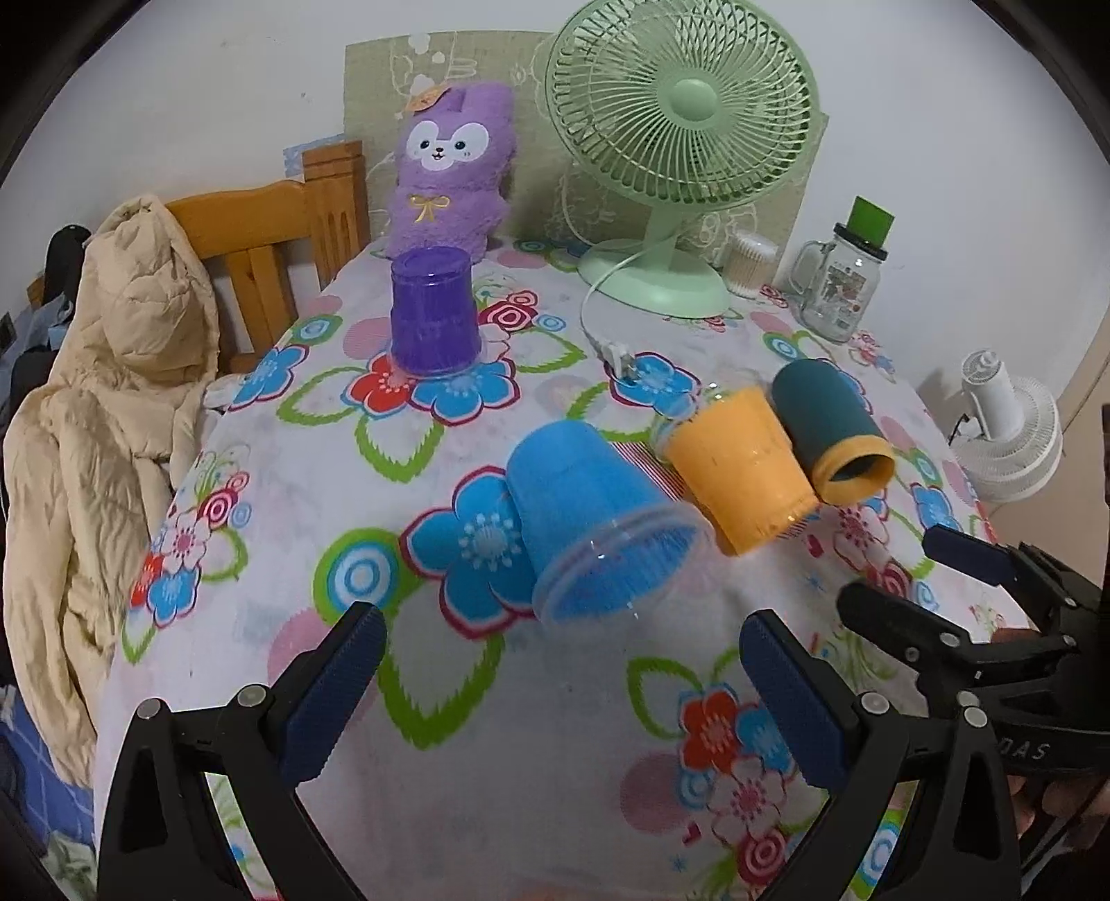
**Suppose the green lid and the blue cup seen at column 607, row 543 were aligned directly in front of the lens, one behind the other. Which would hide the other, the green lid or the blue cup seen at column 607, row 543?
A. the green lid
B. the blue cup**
B.

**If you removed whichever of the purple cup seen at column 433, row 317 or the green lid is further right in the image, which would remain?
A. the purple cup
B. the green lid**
A.

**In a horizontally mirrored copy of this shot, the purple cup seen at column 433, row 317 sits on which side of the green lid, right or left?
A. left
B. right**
B.

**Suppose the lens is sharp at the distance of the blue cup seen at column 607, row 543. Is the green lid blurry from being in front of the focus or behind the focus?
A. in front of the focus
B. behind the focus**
B.

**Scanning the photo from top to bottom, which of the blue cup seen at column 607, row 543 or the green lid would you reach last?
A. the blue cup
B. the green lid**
A.

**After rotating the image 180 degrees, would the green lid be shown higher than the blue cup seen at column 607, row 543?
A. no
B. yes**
A.

